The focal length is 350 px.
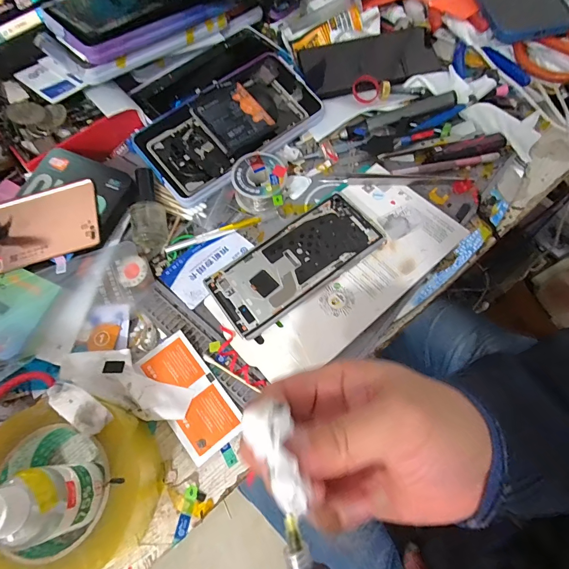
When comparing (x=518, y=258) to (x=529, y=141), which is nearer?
(x=529, y=141)

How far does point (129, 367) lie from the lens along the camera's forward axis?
0.962 ft

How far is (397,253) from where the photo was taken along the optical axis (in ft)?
1.08

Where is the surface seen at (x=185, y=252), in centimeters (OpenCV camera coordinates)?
(-9.9, -3.2, 35.2)

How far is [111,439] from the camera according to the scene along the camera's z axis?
0.25 metres

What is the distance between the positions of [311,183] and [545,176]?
249mm

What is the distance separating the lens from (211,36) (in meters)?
0.42

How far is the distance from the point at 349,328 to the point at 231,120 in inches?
9.57

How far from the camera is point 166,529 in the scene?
0.26 meters

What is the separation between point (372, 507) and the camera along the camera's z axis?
0.17 m

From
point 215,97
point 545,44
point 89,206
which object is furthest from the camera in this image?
point 545,44

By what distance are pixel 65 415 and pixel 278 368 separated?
0.15 metres

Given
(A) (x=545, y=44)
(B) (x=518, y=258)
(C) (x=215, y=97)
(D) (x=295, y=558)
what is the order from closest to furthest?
(D) (x=295, y=558) < (C) (x=215, y=97) < (A) (x=545, y=44) < (B) (x=518, y=258)

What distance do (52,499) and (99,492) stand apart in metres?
0.05

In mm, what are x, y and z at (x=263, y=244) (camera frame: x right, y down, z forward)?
(-20, -39, 341)

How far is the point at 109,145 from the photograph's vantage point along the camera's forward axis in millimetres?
397

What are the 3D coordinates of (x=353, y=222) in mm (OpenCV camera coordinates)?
(67, -59, 339)

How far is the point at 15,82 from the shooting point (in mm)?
400

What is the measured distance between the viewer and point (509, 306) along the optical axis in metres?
0.91

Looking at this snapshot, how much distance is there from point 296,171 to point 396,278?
16.0 centimetres

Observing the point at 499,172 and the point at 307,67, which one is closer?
the point at 499,172

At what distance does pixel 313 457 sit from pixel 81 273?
0.27 metres
